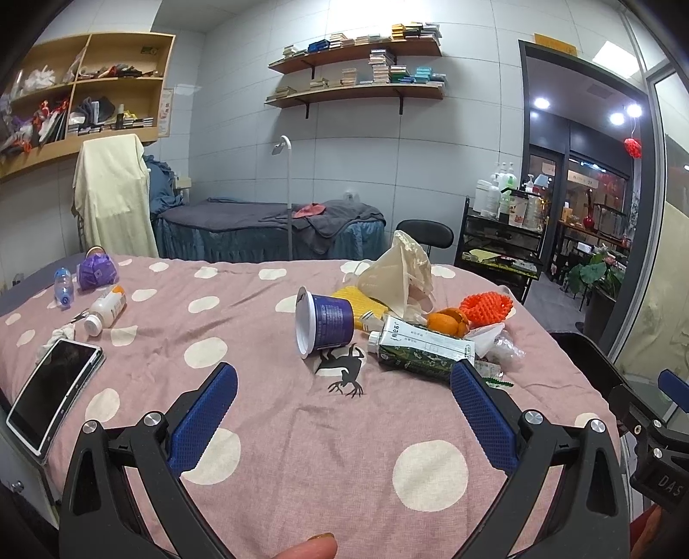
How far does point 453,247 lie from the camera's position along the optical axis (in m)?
1.38

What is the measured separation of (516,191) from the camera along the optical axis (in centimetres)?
81.2

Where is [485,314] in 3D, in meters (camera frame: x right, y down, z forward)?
(0.209, 0.038, 0.356)

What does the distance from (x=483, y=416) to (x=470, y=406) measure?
11 mm

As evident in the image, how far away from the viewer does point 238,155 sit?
196.5cm

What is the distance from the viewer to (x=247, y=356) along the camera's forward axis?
339 mm

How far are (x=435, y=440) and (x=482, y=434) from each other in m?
0.16

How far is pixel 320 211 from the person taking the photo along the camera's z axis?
1.12m

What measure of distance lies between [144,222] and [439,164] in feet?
5.55

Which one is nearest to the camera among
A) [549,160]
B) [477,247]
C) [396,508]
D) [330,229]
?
[396,508]

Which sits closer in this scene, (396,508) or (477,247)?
(396,508)

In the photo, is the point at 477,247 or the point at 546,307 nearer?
the point at 477,247

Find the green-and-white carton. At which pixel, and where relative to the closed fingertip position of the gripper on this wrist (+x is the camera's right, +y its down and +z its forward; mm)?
[424,350], offset (91, 36, 159)

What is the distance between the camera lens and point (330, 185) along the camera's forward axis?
168.9cm

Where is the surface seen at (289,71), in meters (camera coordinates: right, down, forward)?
(-0.425, -1.634, 1.448)

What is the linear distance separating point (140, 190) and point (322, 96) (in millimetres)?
1243

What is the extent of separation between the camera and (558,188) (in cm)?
304.8

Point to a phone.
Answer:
(51,387)

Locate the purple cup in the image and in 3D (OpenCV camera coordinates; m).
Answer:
(325, 324), at (-0.024, 0.043, 0.311)

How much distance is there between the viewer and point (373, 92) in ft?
4.05
